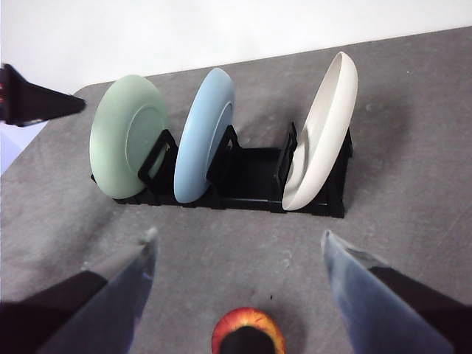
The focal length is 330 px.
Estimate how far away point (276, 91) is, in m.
0.664
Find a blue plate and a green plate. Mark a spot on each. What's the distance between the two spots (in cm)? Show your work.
Blue plate: at (210, 114), depth ~ 39.9 cm
Green plate: at (130, 119), depth ~ 48.9 cm
Offset across the image ~ 12.6 cm
Depth offset = 48.9 - 39.9 = 9.0 cm
Distance = sqrt(offset across the image**2 + depth offset**2) = sqrt(12.6**2 + 9.0**2) = 15.5 cm
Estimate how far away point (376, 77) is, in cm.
58.4
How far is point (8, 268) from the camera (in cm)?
60.4
